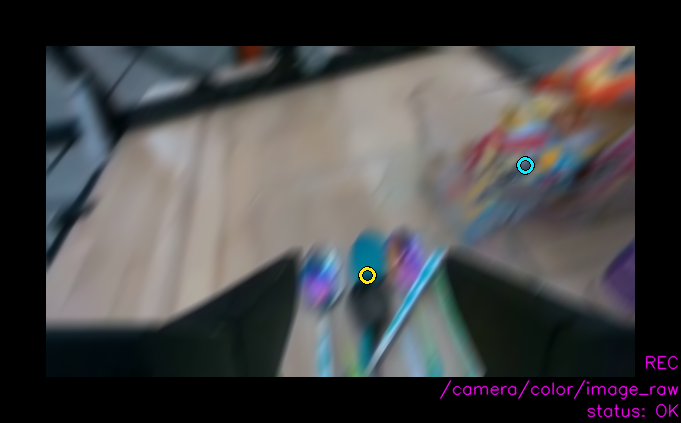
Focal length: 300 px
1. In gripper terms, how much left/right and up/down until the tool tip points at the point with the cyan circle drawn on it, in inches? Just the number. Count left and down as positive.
-6.1, -0.1
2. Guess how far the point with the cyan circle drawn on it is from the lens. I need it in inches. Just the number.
10.5
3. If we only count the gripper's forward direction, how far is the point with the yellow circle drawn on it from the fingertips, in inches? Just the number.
6.2
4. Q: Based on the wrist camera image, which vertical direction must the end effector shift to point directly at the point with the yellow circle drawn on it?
down
